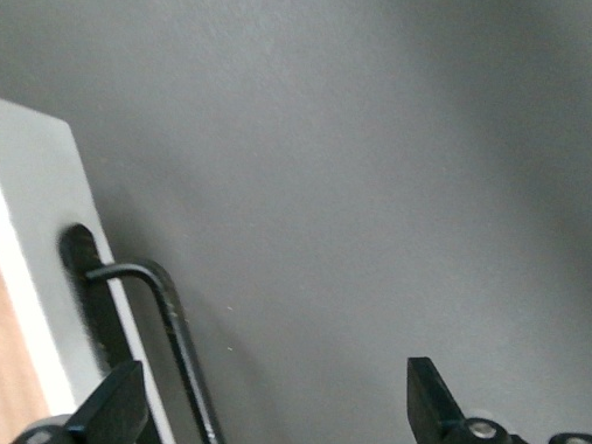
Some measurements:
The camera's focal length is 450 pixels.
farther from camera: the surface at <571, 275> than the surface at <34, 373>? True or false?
true
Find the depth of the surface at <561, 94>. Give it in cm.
35
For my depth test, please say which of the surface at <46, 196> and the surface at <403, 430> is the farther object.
surface at <403, 430>
